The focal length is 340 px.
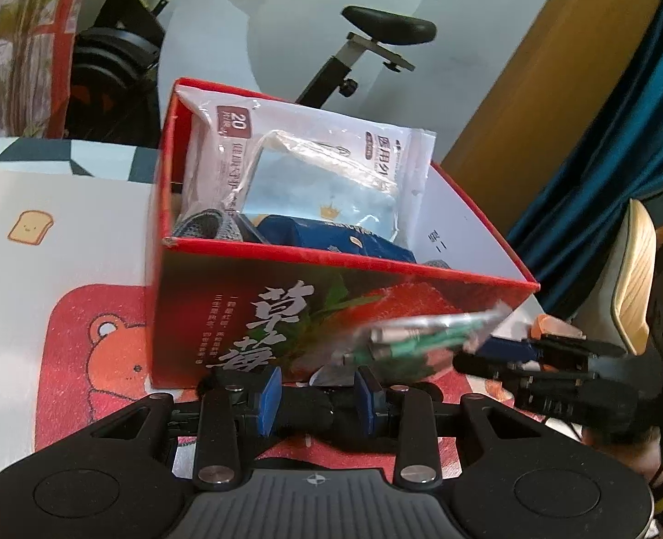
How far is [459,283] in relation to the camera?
0.695ft

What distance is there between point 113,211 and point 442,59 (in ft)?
2.99

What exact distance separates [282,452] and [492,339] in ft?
0.62

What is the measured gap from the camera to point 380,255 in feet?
0.91

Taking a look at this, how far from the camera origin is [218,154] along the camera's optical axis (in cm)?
24.4

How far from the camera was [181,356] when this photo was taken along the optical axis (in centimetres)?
17.3

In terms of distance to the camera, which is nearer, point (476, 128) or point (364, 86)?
point (476, 128)

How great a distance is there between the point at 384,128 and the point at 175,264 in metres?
0.31

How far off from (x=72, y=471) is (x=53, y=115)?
0.76 meters

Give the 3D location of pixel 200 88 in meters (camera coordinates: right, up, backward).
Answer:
(-0.113, 0.161, -0.257)

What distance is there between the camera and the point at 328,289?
0.17 metres

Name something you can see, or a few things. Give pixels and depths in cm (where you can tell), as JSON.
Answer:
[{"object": "chair", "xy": [636, 281]}, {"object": "blue packet", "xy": [329, 235], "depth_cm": 26.1}, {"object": "wooden door", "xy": [554, 97], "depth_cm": 60.4}, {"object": "face-mask pack", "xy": [320, 175], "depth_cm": 30.4}, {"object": "bear-print red mat", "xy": [95, 350], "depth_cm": 18.9}, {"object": "red strawberry-print box", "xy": [324, 313], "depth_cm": 18.4}]

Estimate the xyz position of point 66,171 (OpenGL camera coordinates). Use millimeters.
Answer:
(-292, 116, -288)

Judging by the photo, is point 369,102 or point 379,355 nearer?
point 379,355

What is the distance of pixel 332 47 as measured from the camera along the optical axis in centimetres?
97.1

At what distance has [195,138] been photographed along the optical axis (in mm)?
244

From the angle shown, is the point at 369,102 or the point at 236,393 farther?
the point at 369,102

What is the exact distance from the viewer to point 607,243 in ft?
1.96
